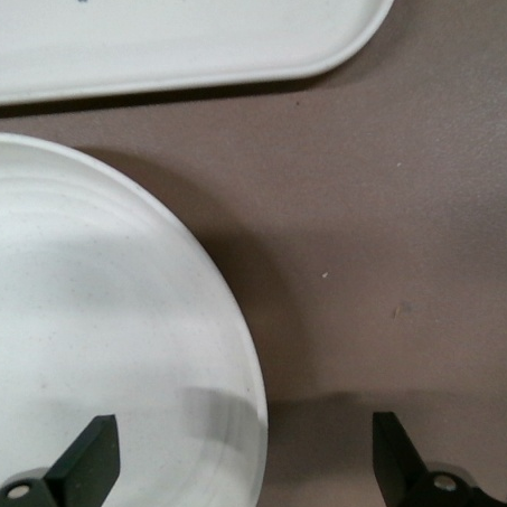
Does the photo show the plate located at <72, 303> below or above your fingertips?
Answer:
above
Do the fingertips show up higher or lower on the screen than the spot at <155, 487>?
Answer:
higher
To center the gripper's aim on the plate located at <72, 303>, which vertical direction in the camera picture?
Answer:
up
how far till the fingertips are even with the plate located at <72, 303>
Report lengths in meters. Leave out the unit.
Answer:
0.018
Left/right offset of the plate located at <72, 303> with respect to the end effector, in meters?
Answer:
left 0.072
